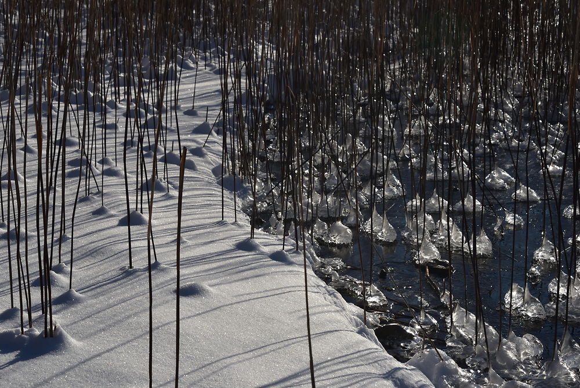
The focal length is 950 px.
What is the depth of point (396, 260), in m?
3.034
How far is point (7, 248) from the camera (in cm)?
267.4
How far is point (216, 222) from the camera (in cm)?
306.9
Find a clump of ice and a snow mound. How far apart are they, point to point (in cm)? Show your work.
Clump of ice: pixel (524, 304), depth ≈ 267.6 cm
Snow mound: pixel (177, 161), depth ≈ 359.2 cm
Offset across the image ≈ 116.9 cm
Depth offset = 359.2 − 267.6 = 91.6 cm
Total distance = √(offset across the image² + depth offset²) = √(116.9² + 91.6²) = 148.5 cm
